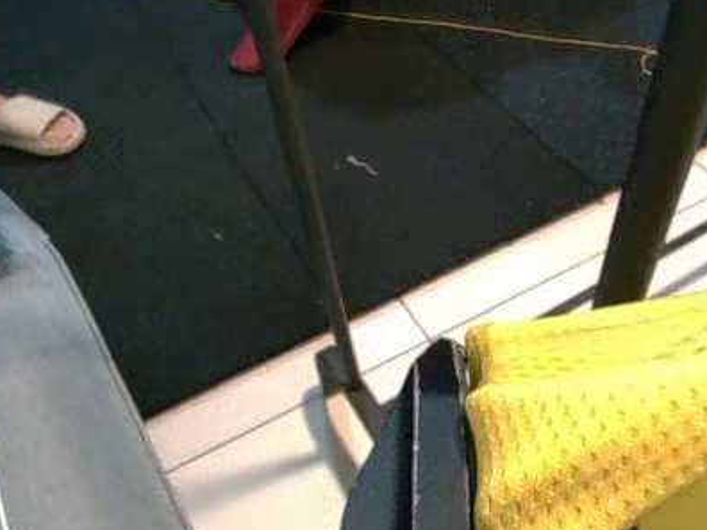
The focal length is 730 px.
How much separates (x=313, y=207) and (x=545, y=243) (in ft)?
1.860

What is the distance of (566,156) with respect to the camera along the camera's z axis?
1141mm

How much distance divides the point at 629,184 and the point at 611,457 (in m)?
0.184

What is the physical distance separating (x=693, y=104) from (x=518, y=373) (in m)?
0.149

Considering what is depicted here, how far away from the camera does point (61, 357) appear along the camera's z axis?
60.1 centimetres

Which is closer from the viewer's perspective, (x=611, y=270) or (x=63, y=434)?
(x=611, y=270)

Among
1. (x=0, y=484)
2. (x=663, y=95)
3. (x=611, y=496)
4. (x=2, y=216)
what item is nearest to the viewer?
(x=611, y=496)

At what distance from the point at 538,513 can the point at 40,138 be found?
1343 millimetres

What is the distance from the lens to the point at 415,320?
989 millimetres

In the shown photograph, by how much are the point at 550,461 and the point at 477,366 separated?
0.082 feet

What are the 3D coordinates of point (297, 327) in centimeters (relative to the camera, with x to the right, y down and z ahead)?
(-7.6, 8.7, 100.2)

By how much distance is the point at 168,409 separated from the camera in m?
0.946

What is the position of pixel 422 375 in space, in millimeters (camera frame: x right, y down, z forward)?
(8, 13, 87)

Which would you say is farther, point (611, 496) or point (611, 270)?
point (611, 270)

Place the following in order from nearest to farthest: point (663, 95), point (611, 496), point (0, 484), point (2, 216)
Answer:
point (611, 496)
point (663, 95)
point (0, 484)
point (2, 216)

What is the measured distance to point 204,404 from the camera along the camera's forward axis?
94.8 centimetres

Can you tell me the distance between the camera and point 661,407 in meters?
0.060

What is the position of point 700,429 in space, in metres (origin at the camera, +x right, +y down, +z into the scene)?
(0.030, 0.014, 0.059)

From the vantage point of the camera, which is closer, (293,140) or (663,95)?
(663,95)

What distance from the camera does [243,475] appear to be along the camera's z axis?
0.882m

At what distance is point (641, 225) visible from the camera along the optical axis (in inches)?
9.19

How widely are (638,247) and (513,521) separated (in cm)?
19.8

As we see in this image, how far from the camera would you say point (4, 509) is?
505 mm
